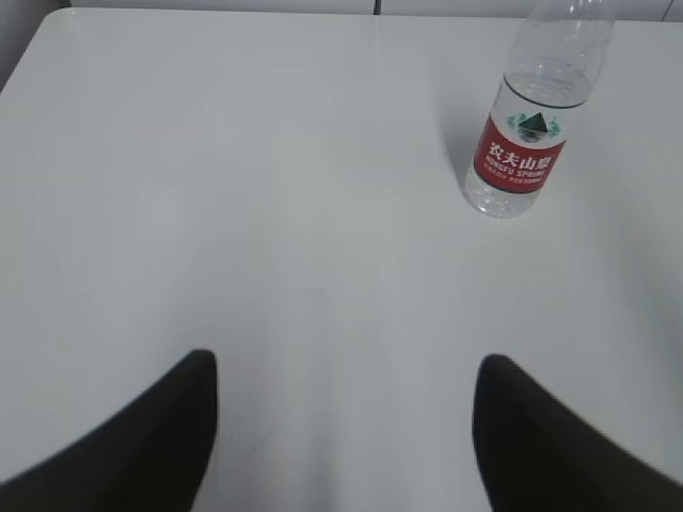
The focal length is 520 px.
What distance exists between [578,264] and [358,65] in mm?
327

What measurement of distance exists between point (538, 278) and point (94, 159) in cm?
39.7

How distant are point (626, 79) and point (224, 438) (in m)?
0.57

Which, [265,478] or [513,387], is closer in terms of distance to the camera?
[513,387]

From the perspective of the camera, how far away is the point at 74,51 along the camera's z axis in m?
0.59

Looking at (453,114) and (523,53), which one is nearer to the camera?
(523,53)

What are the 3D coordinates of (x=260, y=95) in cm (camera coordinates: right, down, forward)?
(-8.5, -15.1, 55.3)

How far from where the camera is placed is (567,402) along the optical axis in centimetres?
35.2

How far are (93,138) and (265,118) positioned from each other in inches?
6.35

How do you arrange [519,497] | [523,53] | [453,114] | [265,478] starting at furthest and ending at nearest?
[453,114] > [523,53] > [265,478] > [519,497]

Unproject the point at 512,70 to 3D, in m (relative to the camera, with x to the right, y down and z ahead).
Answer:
(0.120, -0.118, 0.371)

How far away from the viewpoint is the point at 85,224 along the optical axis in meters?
0.43

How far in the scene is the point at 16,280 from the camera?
15.34 inches

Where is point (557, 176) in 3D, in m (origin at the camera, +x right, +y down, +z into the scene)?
(0.203, -0.058, 0.495)

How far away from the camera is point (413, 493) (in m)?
0.31

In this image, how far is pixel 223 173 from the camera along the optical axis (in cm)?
47.5

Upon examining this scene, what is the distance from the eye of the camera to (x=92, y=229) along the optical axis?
425mm

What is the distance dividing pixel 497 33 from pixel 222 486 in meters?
0.59

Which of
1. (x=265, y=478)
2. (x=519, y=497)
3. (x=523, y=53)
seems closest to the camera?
(x=519, y=497)

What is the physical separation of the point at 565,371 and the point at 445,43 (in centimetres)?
42.9

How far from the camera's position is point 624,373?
1.202 ft

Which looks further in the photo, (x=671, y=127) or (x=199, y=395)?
(x=671, y=127)

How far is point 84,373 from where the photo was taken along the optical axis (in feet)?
1.14
